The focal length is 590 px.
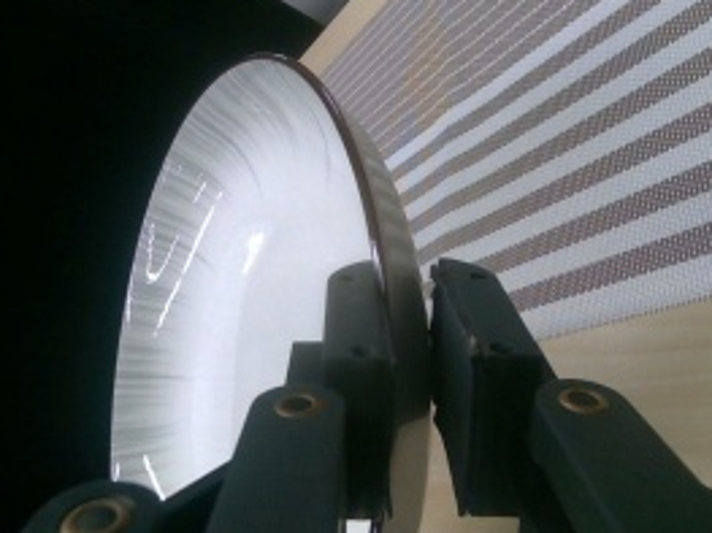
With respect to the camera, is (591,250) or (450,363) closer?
(450,363)

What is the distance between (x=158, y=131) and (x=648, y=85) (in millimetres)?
1467

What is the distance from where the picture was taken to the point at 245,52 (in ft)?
5.27

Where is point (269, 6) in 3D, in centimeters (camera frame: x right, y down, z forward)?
(-23.7, -71.0, 159.9)

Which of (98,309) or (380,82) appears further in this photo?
(98,309)

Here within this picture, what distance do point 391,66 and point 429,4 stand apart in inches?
1.96

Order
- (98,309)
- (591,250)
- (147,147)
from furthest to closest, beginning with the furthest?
(147,147) → (98,309) → (591,250)

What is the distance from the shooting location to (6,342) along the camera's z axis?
1.26m

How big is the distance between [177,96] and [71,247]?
48.5 cm

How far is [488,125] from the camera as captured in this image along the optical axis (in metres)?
0.32

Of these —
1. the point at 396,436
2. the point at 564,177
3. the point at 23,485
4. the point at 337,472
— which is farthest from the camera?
the point at 23,485

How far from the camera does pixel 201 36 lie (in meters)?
1.55

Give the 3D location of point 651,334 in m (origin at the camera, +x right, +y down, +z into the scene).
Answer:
(0.109, 0.025, 0.217)

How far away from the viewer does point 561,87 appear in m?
0.28

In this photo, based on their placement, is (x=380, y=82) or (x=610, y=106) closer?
(x=610, y=106)

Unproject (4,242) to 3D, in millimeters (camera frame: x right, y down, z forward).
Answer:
(-780, -54, 1294)

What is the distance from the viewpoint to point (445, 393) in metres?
0.09

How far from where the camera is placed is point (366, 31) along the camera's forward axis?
48.4 centimetres

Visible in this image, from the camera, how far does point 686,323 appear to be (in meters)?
0.21

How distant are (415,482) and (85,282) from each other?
144.7cm

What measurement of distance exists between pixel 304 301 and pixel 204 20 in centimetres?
156.4

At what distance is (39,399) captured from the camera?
128.0 cm

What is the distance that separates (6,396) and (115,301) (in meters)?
0.30
